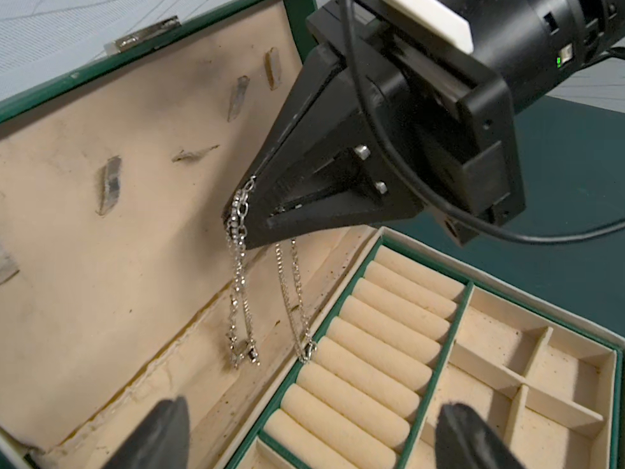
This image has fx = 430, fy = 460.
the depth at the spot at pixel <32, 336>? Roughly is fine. It's roughly 16 centimeters from the lens.
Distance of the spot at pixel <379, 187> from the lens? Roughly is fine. Looks like 16 centimeters.
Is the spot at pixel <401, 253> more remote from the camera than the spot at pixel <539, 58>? yes
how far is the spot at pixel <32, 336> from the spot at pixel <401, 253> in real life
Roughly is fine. It comes to 22 centimeters.
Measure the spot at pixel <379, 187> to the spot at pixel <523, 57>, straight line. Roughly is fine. Roughly 6 centimeters in a straight line.
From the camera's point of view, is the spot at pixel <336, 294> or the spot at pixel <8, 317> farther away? The spot at pixel <336, 294>, it's more distant.
